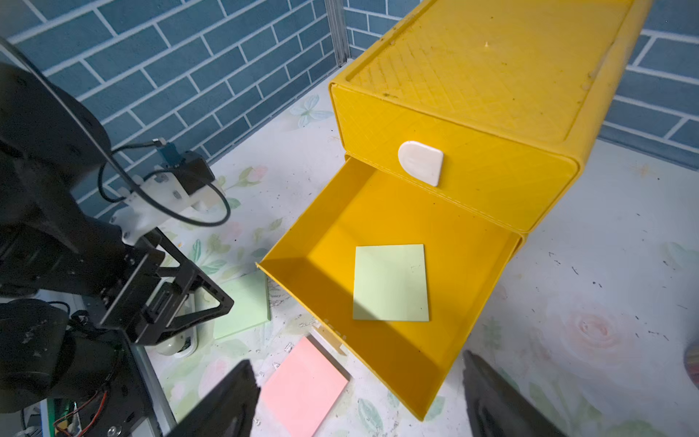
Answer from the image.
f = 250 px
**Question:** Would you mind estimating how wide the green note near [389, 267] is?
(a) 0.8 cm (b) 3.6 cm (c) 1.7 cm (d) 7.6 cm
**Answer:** d

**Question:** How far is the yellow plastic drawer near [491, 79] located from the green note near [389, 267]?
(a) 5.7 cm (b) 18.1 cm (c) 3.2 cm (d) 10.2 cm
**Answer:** b

